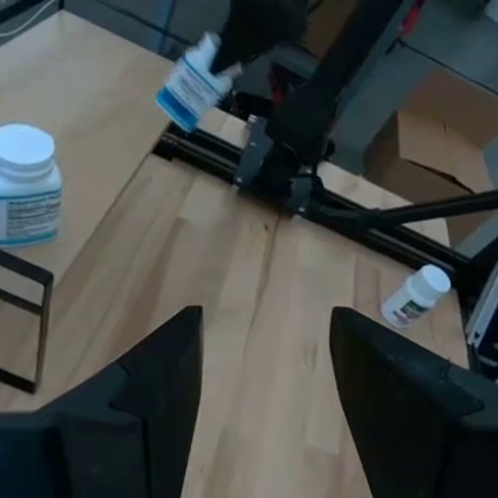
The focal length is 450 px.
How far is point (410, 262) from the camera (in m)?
0.747
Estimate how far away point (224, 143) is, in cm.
74.5
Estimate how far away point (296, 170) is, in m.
0.680
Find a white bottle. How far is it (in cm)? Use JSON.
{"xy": [18, 168], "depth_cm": 28.0}
